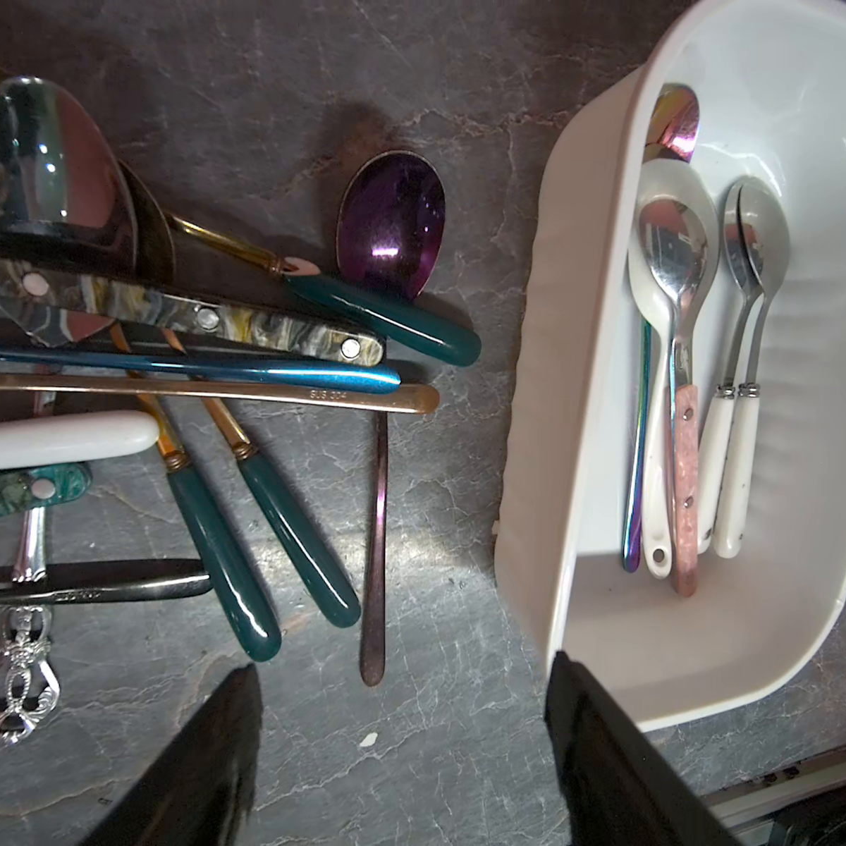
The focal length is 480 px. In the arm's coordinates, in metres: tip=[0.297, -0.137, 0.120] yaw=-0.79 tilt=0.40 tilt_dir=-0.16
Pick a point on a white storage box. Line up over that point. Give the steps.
White storage box: at (832, 110)
Where the gripper would land: (322, 489)
Error right in the picture ~ 0.209 m
Error up in the picture ~ 0.140 m
Picture right, in the arm's axes = (cos(yaw), sin(yaw)) = (cos(-0.79), sin(-0.79)) = (0.704, -0.710)
Picture up, in the arm's axes = (-sin(yaw), cos(yaw)) = (0.710, 0.704)
Move = error right * picture right + error up * picture up = 0.209 * (0.704, -0.710) + 0.140 * (0.710, 0.704) = (0.247, -0.050) m
New position = tip + move = (0.297, -0.137) + (0.247, -0.050) = (0.544, -0.187) m
Length of the move = sqrt(0.247**2 + (-0.050)**2) = 0.252 m
Lined up before the move (within 0.02 m)? 0.252 >= 0.02, so no
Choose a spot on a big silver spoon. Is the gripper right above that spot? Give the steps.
Big silver spoon: at (762, 218)
Where the gripper would land: (322, 489)
Error right in the picture ~ 0.212 m
Error up in the picture ~ 0.105 m
Picture right, in the arm's axes = (cos(yaw), sin(yaw)) = (cos(-0.79), sin(-0.79)) = (0.704, -0.710)
Picture up, in the arm's axes = (-sin(yaw), cos(yaw)) = (0.710, 0.704)
Move = error right * picture right + error up * picture up = 0.212 * (0.704, -0.710) + 0.105 * (0.710, 0.704) = (0.224, -0.077) m
New position = tip + move = (0.297, -0.137) + (0.224, -0.077) = (0.521, -0.214) m
Length of the move = sqrt(0.224**2 + (-0.077)**2) = 0.237 m
Lined up (within 0.02 m)? 0.237 >= 0.02, so no
